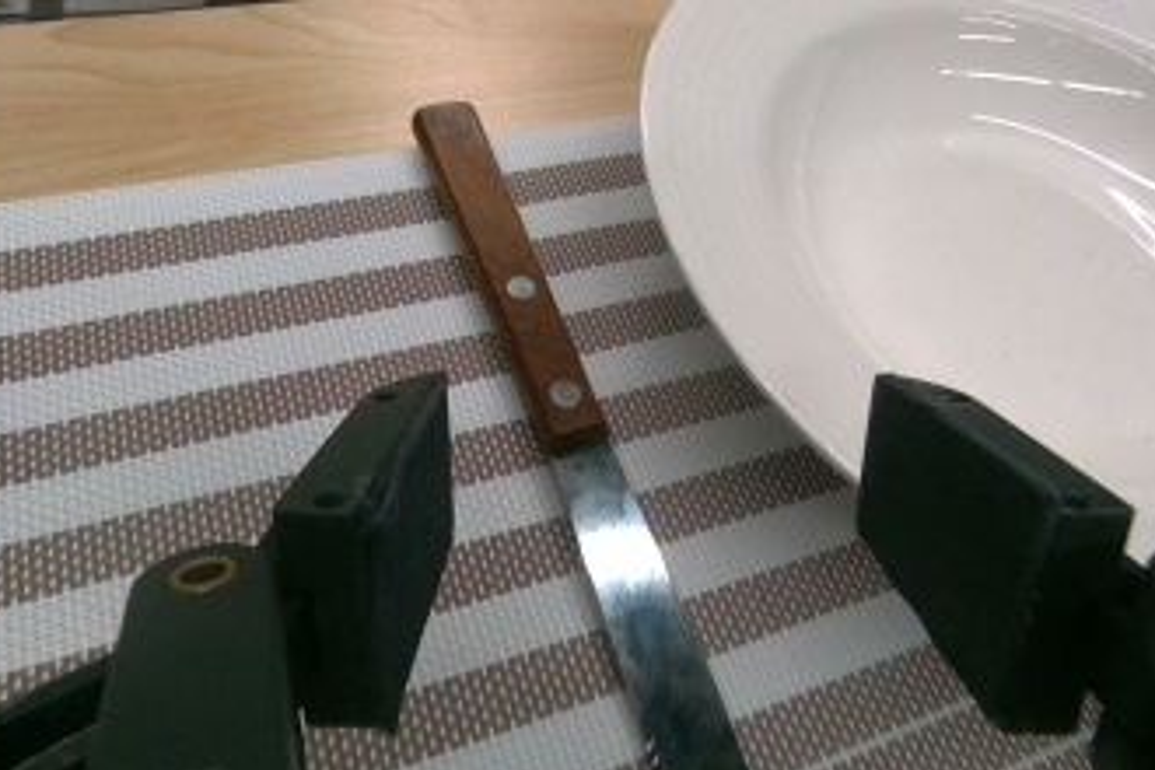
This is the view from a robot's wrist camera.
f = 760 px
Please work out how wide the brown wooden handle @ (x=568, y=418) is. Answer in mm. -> Something like 14 millimeters.
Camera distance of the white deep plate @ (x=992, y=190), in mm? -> It's 200 millimeters away.
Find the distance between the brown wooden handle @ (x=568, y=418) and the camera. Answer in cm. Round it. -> Looks like 15 centimeters.
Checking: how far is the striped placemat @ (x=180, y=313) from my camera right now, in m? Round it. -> 0.16 meters or so.
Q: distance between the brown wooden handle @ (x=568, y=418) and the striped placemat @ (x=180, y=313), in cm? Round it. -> Around 9 centimeters, point to point.
